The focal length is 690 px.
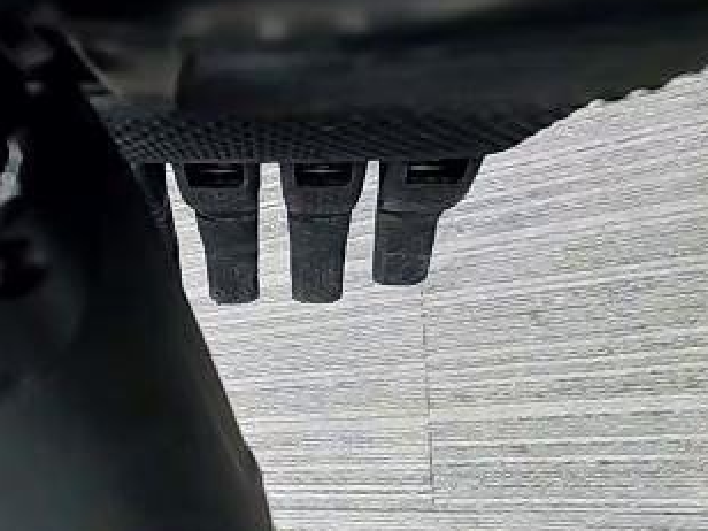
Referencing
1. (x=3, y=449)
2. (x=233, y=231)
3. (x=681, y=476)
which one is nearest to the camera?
(x=3, y=449)

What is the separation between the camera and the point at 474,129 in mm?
79

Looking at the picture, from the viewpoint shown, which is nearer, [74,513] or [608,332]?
[74,513]

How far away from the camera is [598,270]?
601 mm

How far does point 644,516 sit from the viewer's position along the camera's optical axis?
0.55 metres

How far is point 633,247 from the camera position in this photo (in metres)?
0.60

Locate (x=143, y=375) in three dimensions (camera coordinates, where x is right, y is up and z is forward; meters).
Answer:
(-0.016, -0.008, 0.051)

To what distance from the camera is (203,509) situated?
0.187 feet

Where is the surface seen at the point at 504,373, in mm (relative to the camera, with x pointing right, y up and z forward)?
(128, -96, 613)

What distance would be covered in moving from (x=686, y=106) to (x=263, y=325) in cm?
41.8

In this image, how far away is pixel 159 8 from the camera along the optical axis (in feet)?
0.16

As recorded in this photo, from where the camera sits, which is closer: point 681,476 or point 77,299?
point 77,299

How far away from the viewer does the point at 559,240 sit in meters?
0.62

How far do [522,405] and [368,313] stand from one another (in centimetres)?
16.7

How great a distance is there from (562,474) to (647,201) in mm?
231

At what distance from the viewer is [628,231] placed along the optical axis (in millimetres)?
600

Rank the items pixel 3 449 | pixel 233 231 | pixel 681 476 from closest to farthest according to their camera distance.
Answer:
pixel 3 449 → pixel 233 231 → pixel 681 476

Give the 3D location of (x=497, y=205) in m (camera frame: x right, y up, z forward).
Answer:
(0.124, 0.050, 0.644)

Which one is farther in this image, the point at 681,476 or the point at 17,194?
the point at 681,476

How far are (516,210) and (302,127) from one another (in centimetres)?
57.8

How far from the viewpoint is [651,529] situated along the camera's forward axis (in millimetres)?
546

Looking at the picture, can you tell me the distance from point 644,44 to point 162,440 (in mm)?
49

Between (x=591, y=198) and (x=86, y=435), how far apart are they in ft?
2.00
